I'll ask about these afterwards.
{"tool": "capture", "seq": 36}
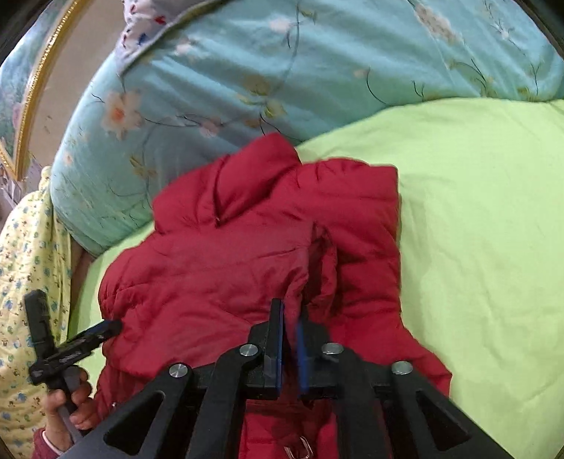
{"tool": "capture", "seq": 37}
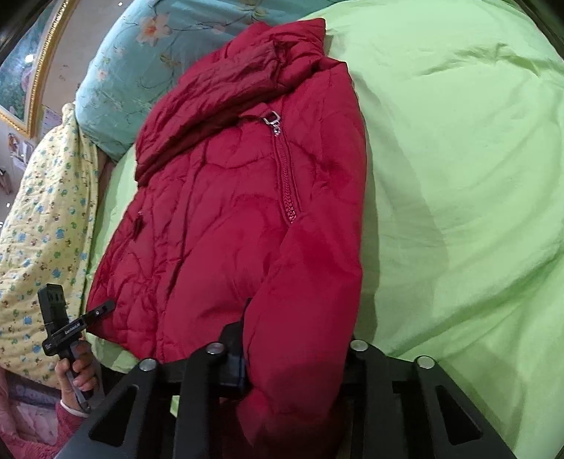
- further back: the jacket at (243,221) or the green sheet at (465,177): the jacket
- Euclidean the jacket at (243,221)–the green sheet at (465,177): 17 centimetres
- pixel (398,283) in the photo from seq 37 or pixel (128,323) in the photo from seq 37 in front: pixel (398,283) in the photo from seq 37
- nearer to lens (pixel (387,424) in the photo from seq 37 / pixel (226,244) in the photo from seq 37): pixel (387,424) in the photo from seq 37
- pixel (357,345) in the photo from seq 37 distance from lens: 8 centimetres
